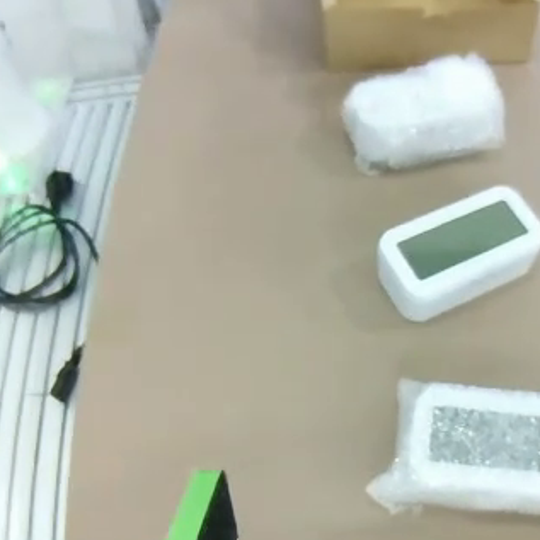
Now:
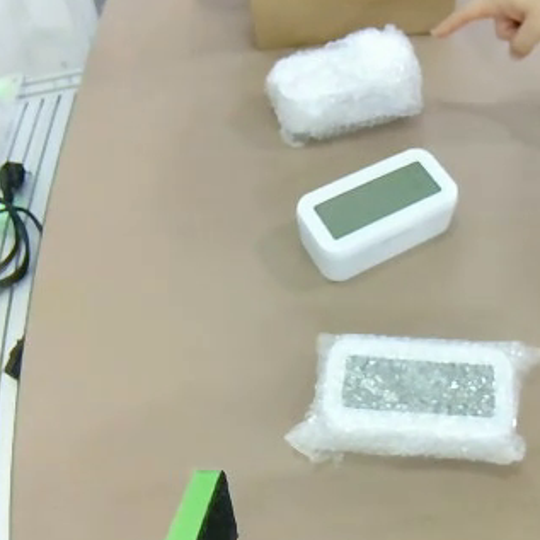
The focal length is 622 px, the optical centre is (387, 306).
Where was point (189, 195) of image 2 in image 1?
[259, 221]
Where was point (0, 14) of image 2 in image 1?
[44, 14]
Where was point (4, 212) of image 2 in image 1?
[51, 223]
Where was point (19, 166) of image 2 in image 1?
[68, 175]
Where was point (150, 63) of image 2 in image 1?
[214, 78]
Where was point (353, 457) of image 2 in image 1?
[433, 510]
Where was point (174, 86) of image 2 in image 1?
[241, 103]
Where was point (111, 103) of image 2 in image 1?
[173, 117]
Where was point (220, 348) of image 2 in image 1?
[294, 388]
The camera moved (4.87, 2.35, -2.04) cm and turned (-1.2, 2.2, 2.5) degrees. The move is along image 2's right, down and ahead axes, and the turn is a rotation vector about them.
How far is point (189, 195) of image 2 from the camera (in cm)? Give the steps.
Match in image 1: (259, 221)
Lens distortion: too large to triangulate
Estimated depth ≈ 58.2 cm
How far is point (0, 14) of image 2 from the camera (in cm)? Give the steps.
Match in image 1: (44, 14)
Lens distortion: too large to triangulate
Estimated depth ≈ 151.9 cm
